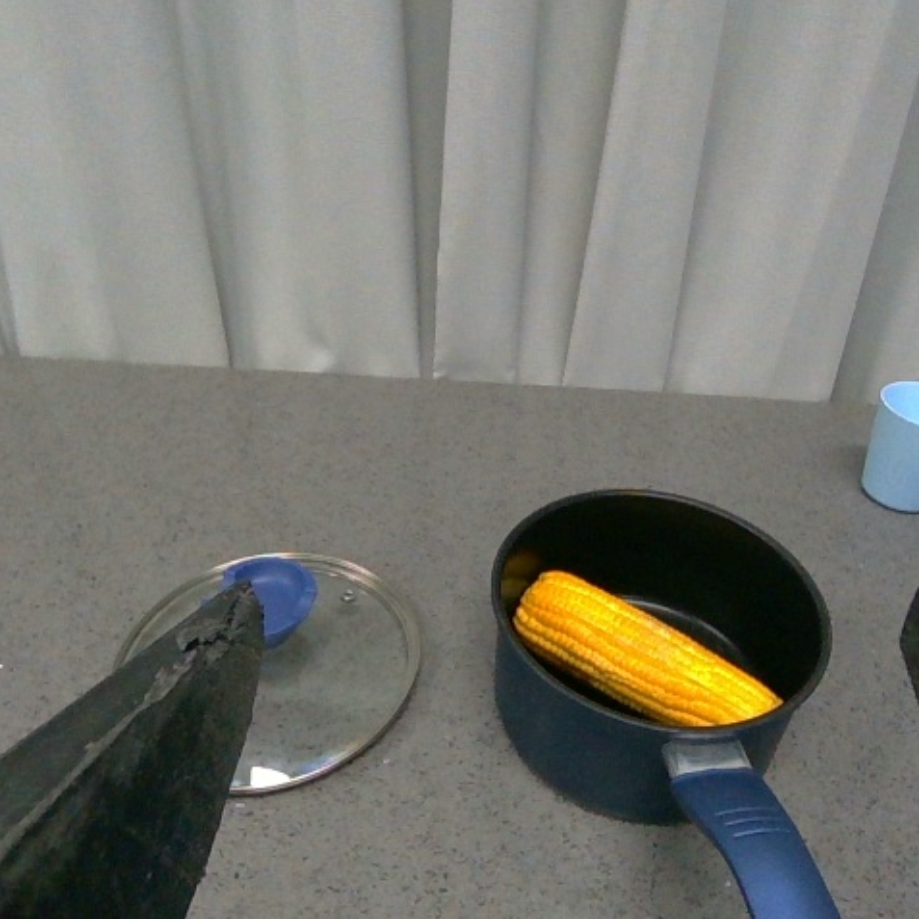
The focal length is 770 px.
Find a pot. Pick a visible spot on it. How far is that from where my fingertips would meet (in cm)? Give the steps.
Where the fingertips would meet: pixel (583, 608), depth ≈ 10.2 cm
Pot: pixel (671, 553), depth ≈ 46.3 cm
Ahead = object depth - fingertip depth = 46.3 - 10.2 = 36.1 cm
Right of the fingertips ≈ 8.9 cm
Down from the fingertips ≈ 3.3 cm
Distance = sqrt(ahead^2 + right^2 + down^2) = sqrt(36.1^2 + 8.9^2 + 3.3^2) = 37.3 cm
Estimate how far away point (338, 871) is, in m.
0.34
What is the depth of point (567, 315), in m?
0.70
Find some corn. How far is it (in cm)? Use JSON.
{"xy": [586, 630], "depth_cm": 39.1}
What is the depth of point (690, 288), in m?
0.69
